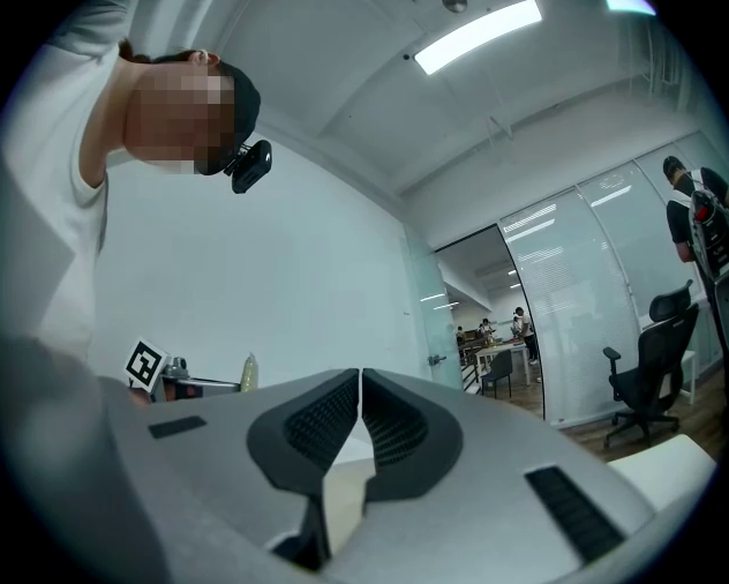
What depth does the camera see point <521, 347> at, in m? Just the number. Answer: 2.456
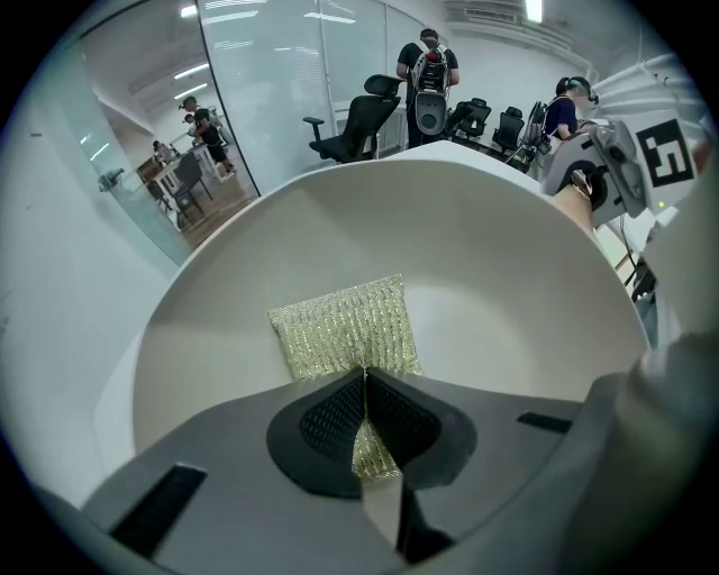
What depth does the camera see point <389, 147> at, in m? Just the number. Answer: 2.430
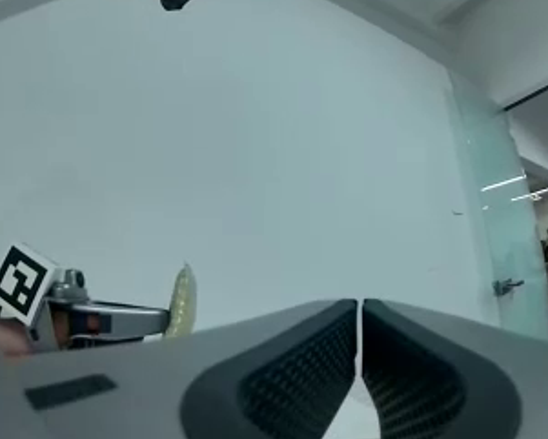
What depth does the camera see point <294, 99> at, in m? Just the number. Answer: 1.005
